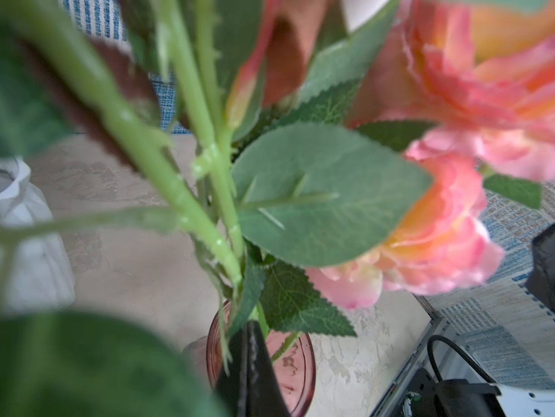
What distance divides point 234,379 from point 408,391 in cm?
58.3

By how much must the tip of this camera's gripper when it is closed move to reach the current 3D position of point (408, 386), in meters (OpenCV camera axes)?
(0.270, 0.284, 0.421)

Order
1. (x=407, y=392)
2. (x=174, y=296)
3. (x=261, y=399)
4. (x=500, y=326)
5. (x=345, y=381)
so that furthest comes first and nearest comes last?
(x=500, y=326) → (x=407, y=392) → (x=345, y=381) → (x=174, y=296) → (x=261, y=399)

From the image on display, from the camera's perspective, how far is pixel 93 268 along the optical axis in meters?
0.34

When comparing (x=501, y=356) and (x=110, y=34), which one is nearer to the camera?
(x=110, y=34)

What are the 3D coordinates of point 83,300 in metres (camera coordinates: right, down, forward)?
(-0.288, 0.127, 0.314)

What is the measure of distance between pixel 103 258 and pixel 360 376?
0.51 metres

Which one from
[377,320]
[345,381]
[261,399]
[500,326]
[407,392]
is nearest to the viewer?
[261,399]

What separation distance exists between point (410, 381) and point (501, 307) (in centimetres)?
29.5

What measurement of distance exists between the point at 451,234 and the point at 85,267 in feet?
1.47

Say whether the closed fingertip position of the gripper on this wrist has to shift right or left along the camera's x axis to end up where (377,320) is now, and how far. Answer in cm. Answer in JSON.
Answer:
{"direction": "right", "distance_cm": 24.1}

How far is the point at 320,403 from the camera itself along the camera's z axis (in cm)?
41.1

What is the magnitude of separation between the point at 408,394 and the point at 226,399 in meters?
0.58

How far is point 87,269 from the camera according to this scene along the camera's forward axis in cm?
33.7

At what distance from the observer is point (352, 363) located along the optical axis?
0.49m

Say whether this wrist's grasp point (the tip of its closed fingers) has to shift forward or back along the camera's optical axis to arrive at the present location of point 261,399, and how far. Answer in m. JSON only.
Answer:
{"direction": "back", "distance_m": 0.032}

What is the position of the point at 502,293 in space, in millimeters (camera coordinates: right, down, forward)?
(519, 183, 623)

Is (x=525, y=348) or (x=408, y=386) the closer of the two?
(x=408, y=386)

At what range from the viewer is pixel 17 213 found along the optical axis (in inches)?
6.23

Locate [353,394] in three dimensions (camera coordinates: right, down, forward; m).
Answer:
(0.133, 0.313, 0.450)

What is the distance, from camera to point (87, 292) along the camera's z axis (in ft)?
1.06

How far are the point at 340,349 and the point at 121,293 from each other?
1.372 ft

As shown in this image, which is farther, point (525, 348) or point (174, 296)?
point (525, 348)

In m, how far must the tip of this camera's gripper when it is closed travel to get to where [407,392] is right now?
0.56

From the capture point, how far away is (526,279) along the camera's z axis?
592 mm

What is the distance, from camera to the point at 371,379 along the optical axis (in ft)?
1.60

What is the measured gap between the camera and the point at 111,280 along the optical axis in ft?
1.14
